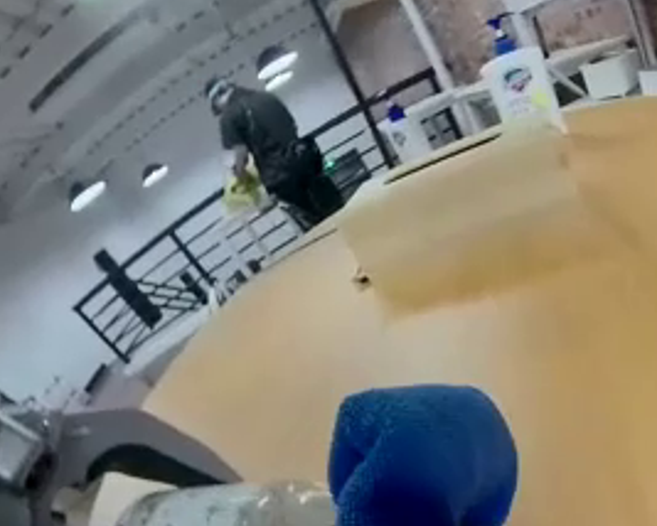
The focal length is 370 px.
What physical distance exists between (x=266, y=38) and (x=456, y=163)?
5.35 meters

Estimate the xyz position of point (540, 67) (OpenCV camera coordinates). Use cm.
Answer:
(27.9, -28.9, 45.8)

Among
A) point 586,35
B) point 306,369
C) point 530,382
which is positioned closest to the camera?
point 530,382

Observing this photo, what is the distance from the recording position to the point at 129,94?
4.43m

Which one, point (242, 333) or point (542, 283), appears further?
point (242, 333)

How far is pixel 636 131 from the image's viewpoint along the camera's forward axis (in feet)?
1.25

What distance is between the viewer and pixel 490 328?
0.760 ft

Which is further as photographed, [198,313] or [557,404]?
[198,313]

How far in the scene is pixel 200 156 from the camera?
5.00 meters

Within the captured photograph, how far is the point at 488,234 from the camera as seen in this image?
1.074 feet

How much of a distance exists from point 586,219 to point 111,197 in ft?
18.00

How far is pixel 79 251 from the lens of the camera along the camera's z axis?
4.58m

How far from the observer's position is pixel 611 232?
0.794ft

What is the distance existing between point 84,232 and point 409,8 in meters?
4.44

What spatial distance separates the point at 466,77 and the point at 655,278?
3281 mm

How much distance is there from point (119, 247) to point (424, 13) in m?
4.36

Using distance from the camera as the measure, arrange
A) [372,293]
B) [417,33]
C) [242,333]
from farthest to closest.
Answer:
[417,33] > [242,333] > [372,293]

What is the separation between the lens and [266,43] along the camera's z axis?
4.76 meters

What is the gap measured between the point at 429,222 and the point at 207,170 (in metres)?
5.10

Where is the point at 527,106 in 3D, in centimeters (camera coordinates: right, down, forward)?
(27.2, -23.6, 48.2)

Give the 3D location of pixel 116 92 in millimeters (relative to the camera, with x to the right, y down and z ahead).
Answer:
(-2541, -2080, 4288)

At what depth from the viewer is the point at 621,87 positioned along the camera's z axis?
933 mm
